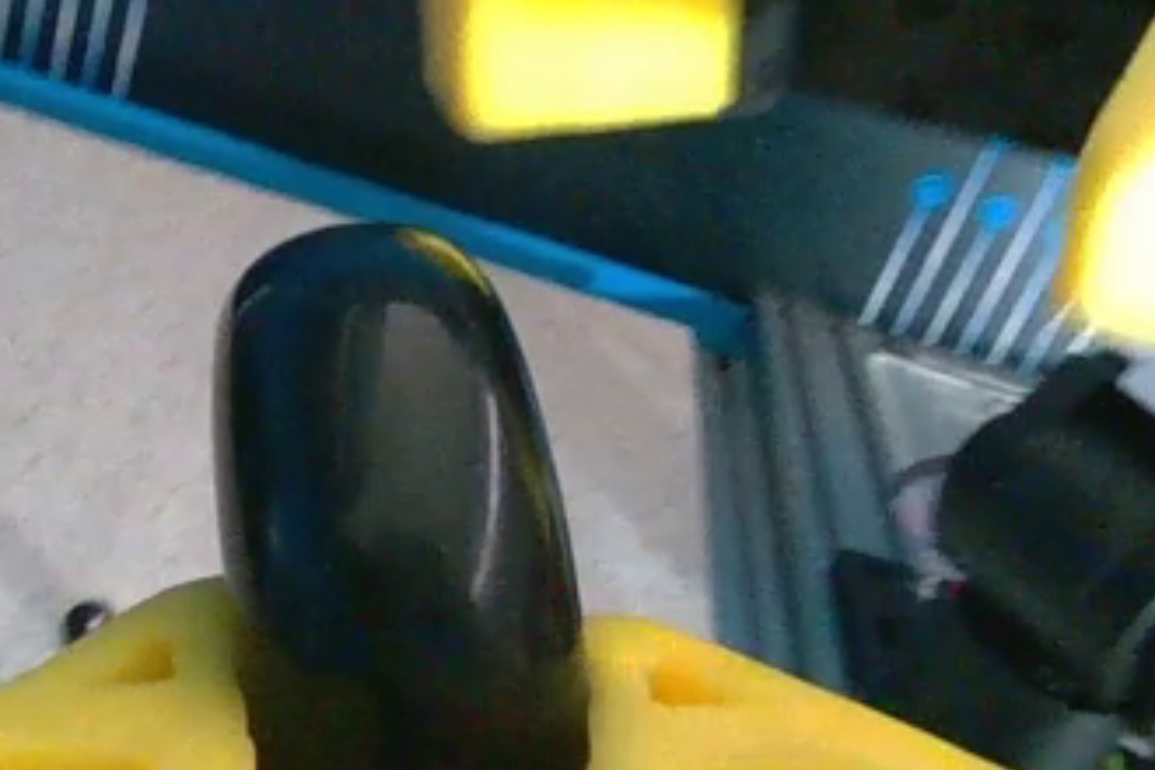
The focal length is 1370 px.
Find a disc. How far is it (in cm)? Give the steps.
Location: (393, 652)
Edges: (247, 631), (576, 582)
Span in pixels = sqrt((576 - 247)^2 + (631 - 582)^2) = 333 px
Physical span: about 1.8 cm
Depth = focal length * physical span / span in pixels = 1370 * 1.8 / 333 = 7.4 cm
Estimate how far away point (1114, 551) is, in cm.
37.1
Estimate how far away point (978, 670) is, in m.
0.423
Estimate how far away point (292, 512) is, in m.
0.073
